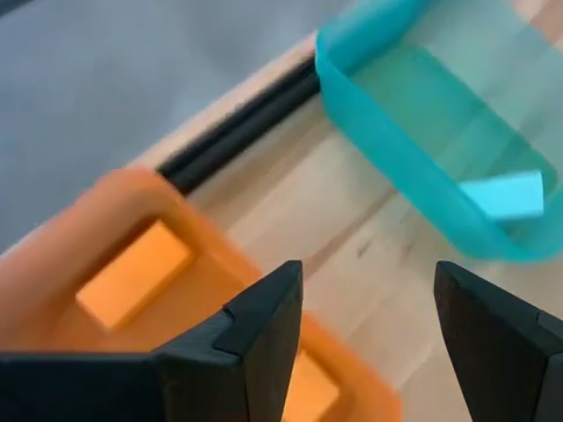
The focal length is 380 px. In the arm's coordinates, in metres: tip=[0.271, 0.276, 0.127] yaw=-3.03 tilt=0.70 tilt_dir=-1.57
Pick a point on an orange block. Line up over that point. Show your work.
Orange block: pixel (130, 280)
Where the gripper would land: (337, 318)
Gap right in the image ≈ -0.121 m
Gap up in the image ≈ 0.019 m
Image right, in the arm's axes = (cos(yaw), sin(yaw)) = (cos(-3.03), sin(-3.03)) = (-0.994, -0.111)
Image up, in the arm's axes = (-sin(yaw), cos(yaw)) = (0.111, -0.994)
Move = gap right · image right + gap up · image up = -0.121 · (-0.994, -0.111) + 0.019 · (0.111, -0.994) = (0.122, -0.005) m
Target = tip + move = (0.271, 0.276) + (0.122, -0.005) = (0.393, 0.271) m
Length of the move = √(0.122² + (-0.005)²) = 0.122 m
Already lined up (within 0.02 m)? 0.122 ≥ 0.02, so no
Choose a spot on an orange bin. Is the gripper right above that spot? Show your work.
Orange bin: pixel (24, 314)
Where the gripper would land: (337, 318)
Gap right in the image ≈ -0.173 m
Gap up in the image ≈ -0.001 m
Image right, in the arm's axes = (cos(yaw), sin(yaw)) = (cos(-3.03), sin(-3.03)) = (-0.994, -0.111)
Image up, in the arm's axes = (-sin(yaw), cos(yaw)) = (0.111, -0.994)
Move = gap right · image right + gap up · image up = -0.173 · (-0.994, -0.111) + (-0.001) · (0.111, -0.994) = (0.172, 0.020) m
Target = tip + move = (0.271, 0.276) + (0.172, 0.020) = (0.443, 0.296) m
Length of the move = √(0.172² + 0.020²) = 0.173 m
Lined up (within 0.02 m)? 0.173 ≥ 0.02, so no
